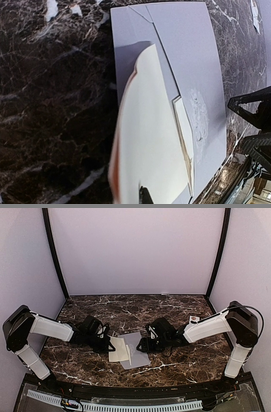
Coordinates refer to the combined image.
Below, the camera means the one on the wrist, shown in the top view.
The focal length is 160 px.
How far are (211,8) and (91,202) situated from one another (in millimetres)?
224

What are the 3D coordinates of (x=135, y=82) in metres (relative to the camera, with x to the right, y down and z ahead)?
(0.000, -0.011, 0.095)

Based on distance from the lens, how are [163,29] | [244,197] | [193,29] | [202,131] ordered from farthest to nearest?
[244,197]
[202,131]
[193,29]
[163,29]

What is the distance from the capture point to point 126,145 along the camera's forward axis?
0.088 meters

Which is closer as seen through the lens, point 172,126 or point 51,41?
point 51,41

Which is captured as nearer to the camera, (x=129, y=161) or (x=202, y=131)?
(x=129, y=161)

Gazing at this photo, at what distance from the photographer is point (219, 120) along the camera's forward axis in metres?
0.188

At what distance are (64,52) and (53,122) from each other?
35 mm

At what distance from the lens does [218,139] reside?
0.193 m

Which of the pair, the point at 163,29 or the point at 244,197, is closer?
the point at 163,29

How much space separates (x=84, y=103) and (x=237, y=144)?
0.304 meters

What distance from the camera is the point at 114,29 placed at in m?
0.089

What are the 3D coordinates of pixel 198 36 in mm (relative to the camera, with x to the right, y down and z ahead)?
(61, -63, 143)

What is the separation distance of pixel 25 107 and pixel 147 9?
0.097m

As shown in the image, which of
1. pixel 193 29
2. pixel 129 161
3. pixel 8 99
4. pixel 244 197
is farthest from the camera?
pixel 244 197

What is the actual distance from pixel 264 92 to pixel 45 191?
0.250 metres

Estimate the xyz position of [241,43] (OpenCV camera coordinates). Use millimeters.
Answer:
(190, -105, 241)

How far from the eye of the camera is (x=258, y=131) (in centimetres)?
42.3

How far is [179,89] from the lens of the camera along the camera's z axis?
12.9cm

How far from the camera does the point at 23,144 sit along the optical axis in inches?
2.54

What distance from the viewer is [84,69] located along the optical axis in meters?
0.081

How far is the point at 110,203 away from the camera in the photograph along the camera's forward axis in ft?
0.326

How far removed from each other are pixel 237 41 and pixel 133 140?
244 mm
